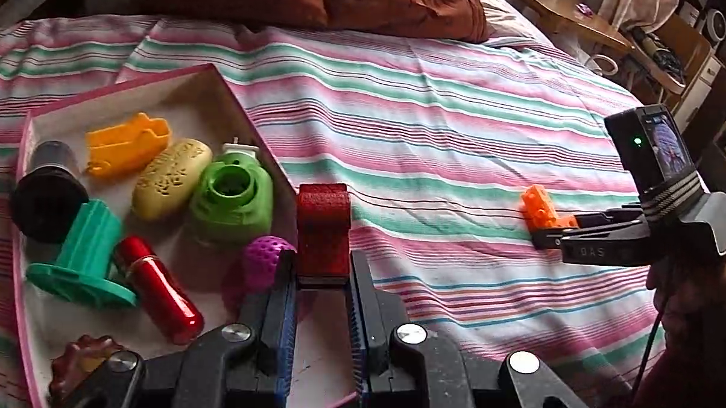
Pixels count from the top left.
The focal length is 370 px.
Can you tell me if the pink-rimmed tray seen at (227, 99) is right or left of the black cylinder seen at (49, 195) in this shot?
right

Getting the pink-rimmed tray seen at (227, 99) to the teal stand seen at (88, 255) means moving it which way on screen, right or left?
left

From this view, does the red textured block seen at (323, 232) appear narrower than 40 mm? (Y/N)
Y

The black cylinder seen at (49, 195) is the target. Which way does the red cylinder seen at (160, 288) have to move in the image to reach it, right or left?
left

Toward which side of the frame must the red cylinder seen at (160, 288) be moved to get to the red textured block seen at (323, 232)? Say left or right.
right

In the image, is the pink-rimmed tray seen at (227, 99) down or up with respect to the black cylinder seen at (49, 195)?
up

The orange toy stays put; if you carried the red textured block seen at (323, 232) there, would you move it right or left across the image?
left

